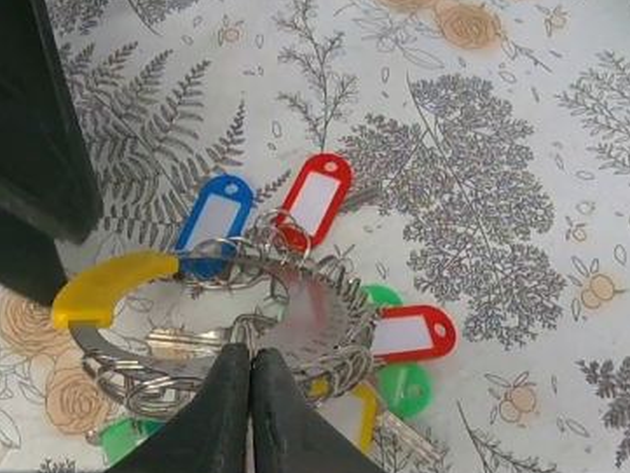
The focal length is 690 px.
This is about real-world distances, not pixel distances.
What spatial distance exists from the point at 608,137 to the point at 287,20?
15.8 cm

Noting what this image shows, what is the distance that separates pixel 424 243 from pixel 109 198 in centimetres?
13.6

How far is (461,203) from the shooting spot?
29.9cm

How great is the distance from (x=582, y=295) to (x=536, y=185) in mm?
52

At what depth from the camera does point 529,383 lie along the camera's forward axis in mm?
267

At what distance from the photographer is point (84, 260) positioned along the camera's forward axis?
10.94 inches

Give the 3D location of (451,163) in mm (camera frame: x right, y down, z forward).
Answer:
(59, -32, 308)

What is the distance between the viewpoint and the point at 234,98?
1.040 ft

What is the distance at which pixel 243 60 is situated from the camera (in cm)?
32.7

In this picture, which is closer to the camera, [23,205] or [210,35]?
[23,205]

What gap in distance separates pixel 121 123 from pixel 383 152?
0.12m

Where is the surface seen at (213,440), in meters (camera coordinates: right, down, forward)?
(-0.014, 0.028, 0.090)

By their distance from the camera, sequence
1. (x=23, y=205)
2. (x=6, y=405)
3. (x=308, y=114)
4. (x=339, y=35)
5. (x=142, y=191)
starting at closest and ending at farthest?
(x=23, y=205) < (x=6, y=405) < (x=142, y=191) < (x=308, y=114) < (x=339, y=35)

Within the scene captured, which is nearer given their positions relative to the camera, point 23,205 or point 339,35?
point 23,205

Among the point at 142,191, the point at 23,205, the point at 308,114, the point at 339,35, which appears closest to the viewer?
the point at 23,205

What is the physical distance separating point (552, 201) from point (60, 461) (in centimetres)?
22.7

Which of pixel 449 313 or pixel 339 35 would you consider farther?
pixel 339 35

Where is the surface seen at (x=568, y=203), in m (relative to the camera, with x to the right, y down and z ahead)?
(0.107, -0.014, 0.302)

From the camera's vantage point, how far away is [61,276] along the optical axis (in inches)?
9.42

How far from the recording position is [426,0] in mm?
348

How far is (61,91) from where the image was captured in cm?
16.1

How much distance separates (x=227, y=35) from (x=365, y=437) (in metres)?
0.20

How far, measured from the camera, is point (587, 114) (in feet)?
1.06
